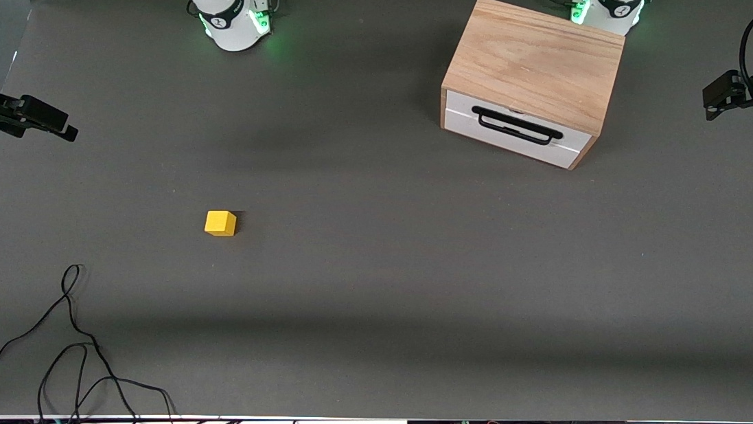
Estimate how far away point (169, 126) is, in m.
1.191
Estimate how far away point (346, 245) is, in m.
1.061
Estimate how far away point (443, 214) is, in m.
1.077
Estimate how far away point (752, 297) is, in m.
0.977
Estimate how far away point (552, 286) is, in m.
1.005
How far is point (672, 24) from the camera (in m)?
1.237
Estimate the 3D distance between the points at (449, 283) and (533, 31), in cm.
59.4
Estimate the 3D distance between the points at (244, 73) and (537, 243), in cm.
89.7
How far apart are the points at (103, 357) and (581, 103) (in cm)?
117.5
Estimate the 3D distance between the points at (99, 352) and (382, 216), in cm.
69.6
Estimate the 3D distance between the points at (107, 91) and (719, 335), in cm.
162.8
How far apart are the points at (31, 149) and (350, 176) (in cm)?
86.0
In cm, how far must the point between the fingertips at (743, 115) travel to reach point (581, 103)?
32.0
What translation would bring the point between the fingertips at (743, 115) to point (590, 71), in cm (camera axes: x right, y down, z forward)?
-8.9, -13.5, 31.6
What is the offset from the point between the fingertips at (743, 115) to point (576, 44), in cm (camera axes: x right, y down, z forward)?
-11.0, -20.1, 34.1
